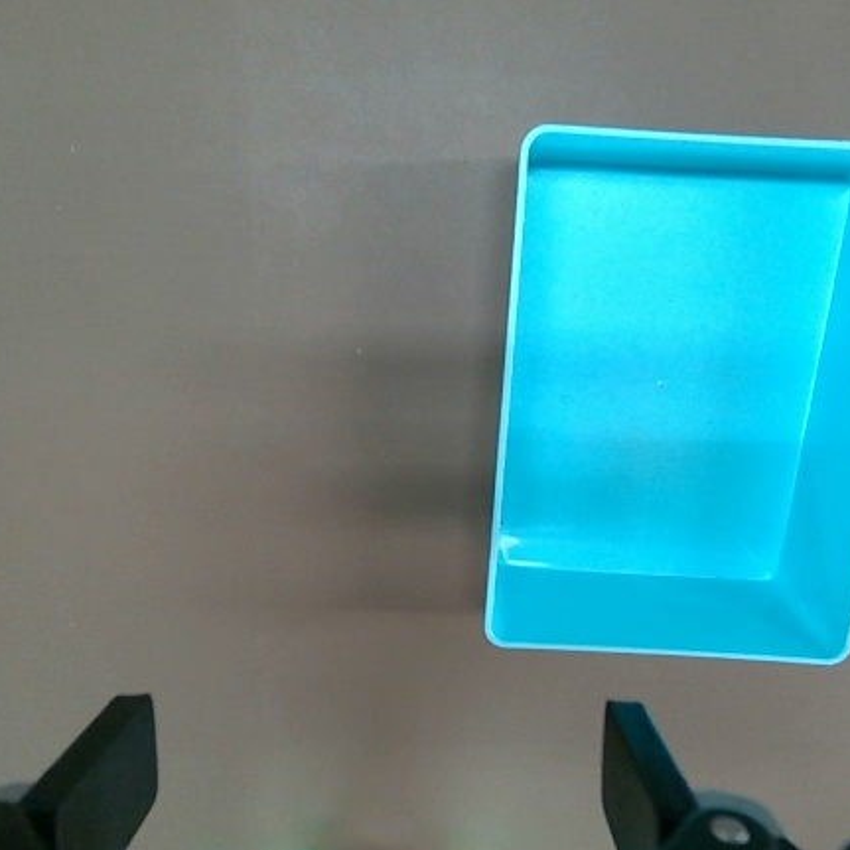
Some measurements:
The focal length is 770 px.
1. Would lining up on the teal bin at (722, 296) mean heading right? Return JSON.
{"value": true}
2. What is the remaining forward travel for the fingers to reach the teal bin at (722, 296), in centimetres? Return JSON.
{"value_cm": 37.7}
